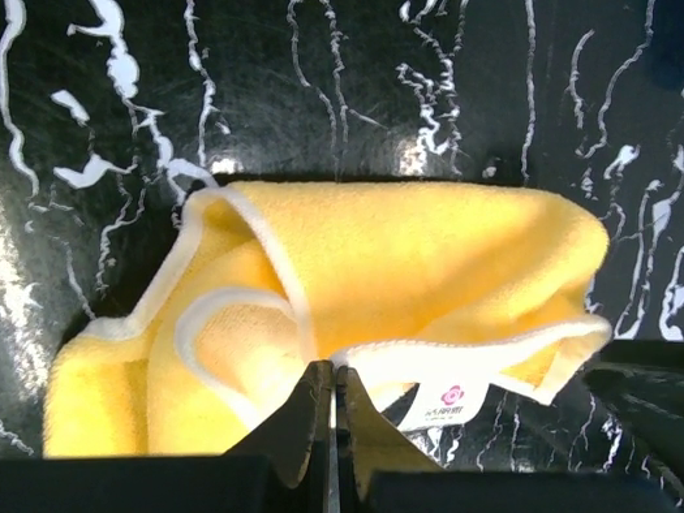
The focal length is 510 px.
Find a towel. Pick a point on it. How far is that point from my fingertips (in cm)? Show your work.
Where the fingertips would meet: at (335, 380), depth ≈ 14.9 cm
Towel: at (416, 283), depth ≈ 19.5 cm
Ahead = object depth - fingertip depth = 19.5 - 14.9 = 4.6 cm
Right of the fingertips ≈ 3.0 cm
Down from the fingertips ≈ -3.1 cm
Total distance = √(ahead² + right² + down²) = √(4.6² + 3.0² + (-3.1)²) = 6.3 cm
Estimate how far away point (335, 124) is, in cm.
19.3
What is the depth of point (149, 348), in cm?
18.0
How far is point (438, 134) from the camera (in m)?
0.211
